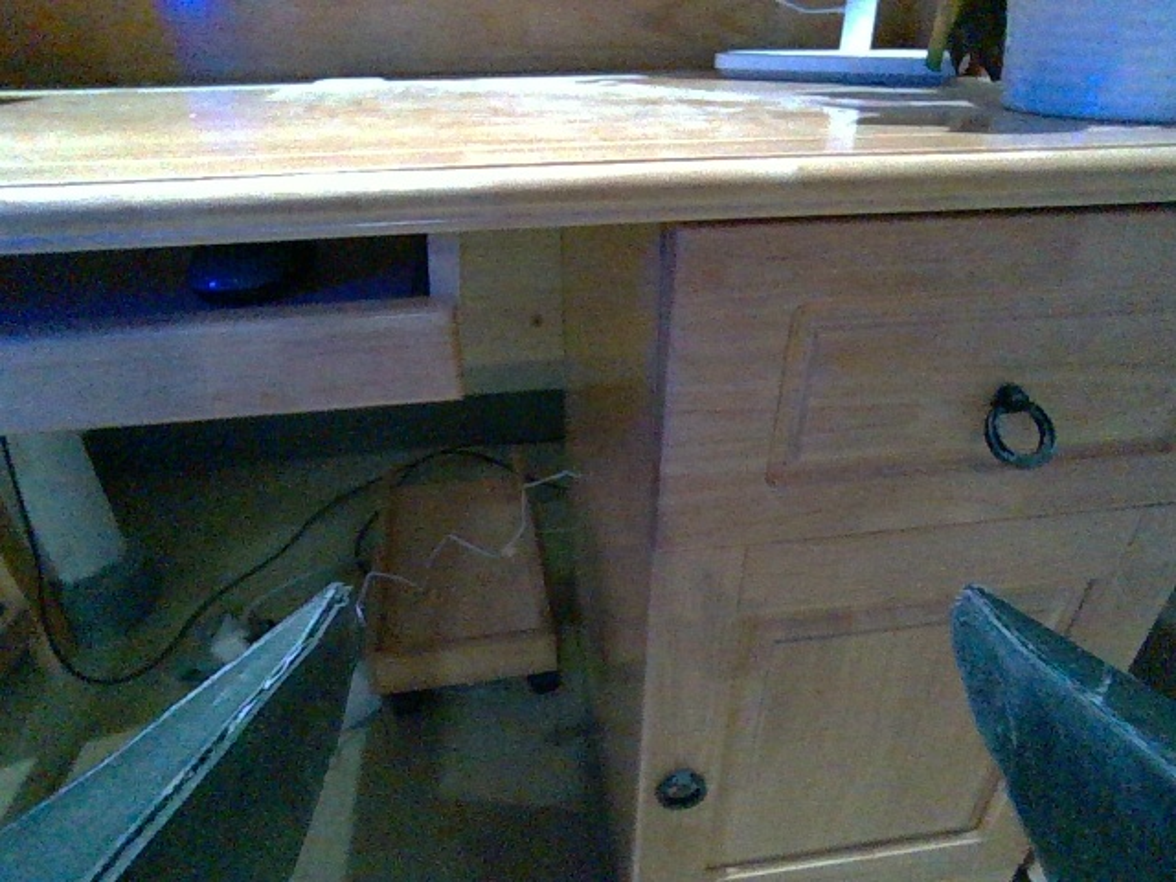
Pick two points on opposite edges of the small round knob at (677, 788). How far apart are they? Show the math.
True span ≈ 4.0 cm
Endpoints: (656, 788), (706, 788)
Span in pixels = 706 − 656 = 50 px
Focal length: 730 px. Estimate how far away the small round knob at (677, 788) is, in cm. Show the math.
Distance = focal length × true span ÷ span in pixels = 730 × 4.0 ÷ 50 = 58.4 cm
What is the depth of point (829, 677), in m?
0.527
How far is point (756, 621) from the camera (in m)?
0.486
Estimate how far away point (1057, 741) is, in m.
0.081
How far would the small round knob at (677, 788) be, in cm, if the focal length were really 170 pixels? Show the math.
Distance = focal length × true span ÷ span in pixels = 170 × 4.0 ÷ 50 = 13.6 cm
